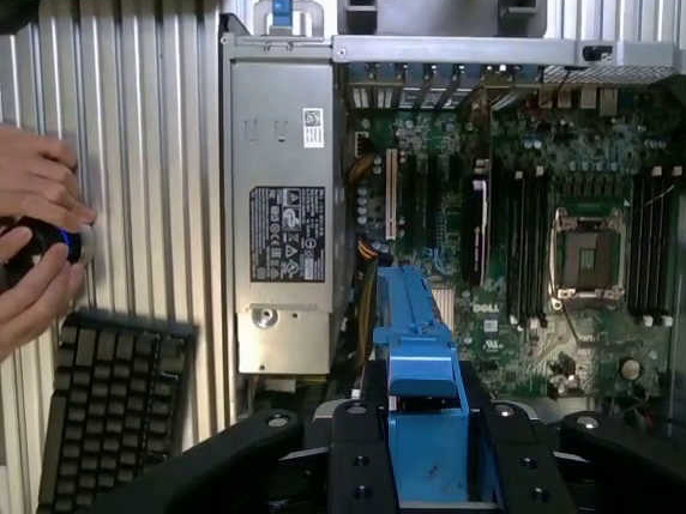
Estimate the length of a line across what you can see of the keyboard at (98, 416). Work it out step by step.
Actual size ≈ 12.4 cm
Opposite edges: (51, 410), (179, 428)
Size in pixels = √((179 − 51)² + (428 − 410)²) = 129 px
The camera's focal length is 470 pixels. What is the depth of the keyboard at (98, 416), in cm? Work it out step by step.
Distance from the camera = focal length × actual size ÷ size in pixels = 470 × 12.4 ÷ 129 = 45.2 cm
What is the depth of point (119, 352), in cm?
45.8
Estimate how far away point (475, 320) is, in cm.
47.5
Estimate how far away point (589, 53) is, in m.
0.306
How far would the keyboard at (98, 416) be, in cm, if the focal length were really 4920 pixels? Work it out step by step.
Distance from the camera = focal length × actual size ÷ size in pixels = 4920 × 12.4 ÷ 129 = 472.9 cm
